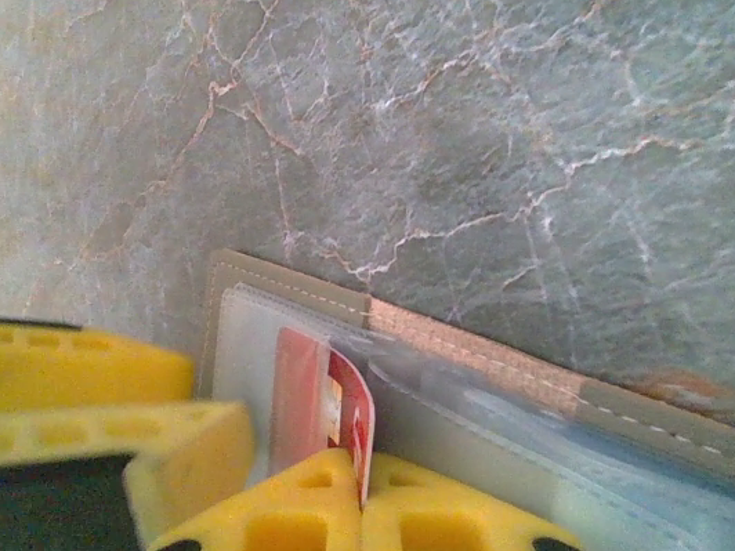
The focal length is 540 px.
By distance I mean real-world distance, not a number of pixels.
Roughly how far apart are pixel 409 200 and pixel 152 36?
12.6 centimetres

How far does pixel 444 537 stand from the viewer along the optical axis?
72 mm

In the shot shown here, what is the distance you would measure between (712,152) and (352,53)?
68mm

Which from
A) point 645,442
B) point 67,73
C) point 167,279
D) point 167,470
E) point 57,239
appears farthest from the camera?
point 57,239

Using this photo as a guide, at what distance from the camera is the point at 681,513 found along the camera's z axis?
6.6 cm

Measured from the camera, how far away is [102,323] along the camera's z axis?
0.220 m

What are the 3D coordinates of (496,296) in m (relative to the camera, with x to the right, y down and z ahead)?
(0.020, 0.003, 0.085)

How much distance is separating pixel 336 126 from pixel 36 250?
25.6 centimetres

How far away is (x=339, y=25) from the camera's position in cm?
10.9

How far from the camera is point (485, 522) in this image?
69 millimetres

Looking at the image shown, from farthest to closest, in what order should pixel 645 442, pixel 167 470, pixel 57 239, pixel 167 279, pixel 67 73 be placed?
1. pixel 57 239
2. pixel 67 73
3. pixel 167 279
4. pixel 167 470
5. pixel 645 442

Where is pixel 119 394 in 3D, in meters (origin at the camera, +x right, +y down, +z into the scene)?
(-0.066, 0.031, 0.142)

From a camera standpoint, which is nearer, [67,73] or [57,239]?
[67,73]

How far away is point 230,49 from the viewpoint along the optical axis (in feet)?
0.457

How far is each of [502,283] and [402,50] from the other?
1.82 inches

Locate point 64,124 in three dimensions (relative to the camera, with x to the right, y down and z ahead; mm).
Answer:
(-140, -70, 247)

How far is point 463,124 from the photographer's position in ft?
0.290

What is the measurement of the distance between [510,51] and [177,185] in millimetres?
116

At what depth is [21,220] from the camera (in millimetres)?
317

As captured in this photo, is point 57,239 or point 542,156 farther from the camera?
point 57,239

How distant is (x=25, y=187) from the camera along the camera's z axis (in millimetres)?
308

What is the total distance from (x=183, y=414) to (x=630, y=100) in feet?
0.312

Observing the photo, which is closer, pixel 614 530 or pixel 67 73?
pixel 614 530
